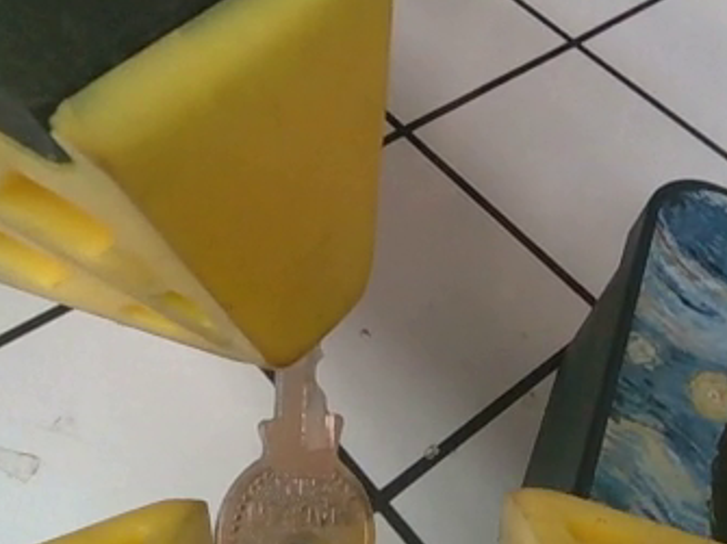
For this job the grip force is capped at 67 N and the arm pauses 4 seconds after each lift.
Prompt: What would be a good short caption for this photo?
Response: Yellow gripper and key over white tiles

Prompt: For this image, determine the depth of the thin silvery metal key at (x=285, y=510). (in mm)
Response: About 92 mm

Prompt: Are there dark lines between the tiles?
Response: Yes, there are.

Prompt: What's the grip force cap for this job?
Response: 67 N

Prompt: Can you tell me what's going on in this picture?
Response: A metal key lies by the tip of a yellow gripper finger over white tiles, with a dark object bearing a swirly blue painting on the right.

